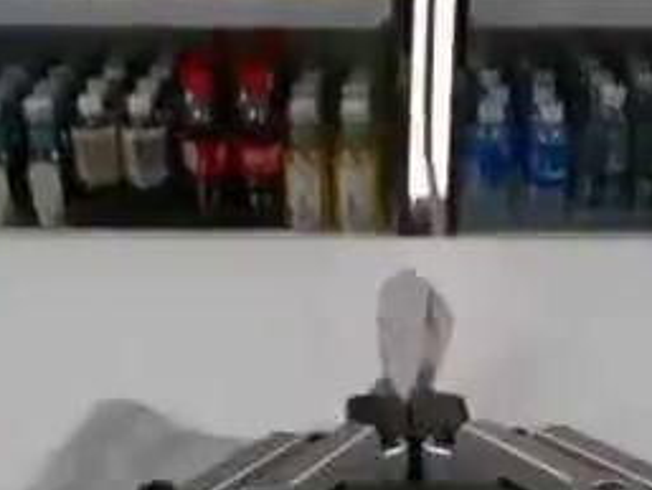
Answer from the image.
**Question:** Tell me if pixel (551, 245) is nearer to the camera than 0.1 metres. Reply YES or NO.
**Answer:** NO

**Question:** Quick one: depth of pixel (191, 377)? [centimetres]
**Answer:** 29.0 centimetres

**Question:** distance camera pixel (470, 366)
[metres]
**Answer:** 0.291 metres

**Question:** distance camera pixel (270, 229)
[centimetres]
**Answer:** 120.4 centimetres

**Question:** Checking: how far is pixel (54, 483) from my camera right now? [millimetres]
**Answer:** 249 millimetres

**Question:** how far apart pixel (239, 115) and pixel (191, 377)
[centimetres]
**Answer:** 87.2 centimetres

